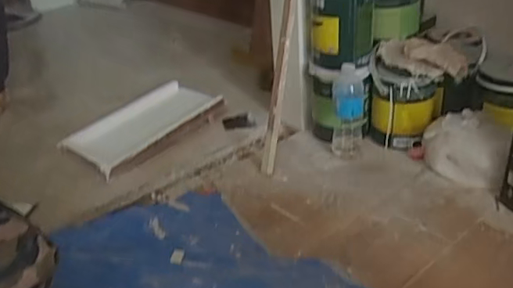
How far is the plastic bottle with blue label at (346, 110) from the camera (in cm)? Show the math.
Edge pixels: (348, 63), (347, 158)
Actual size: about 24.1 cm
Apparent size = sqrt((348 - 347)^2 + (158 - 63)^2) = 95 px
Focal length: about 500 px
Depth = focal length * actual size / apparent size = 500 * 24.1 / 95 = 126.8 cm
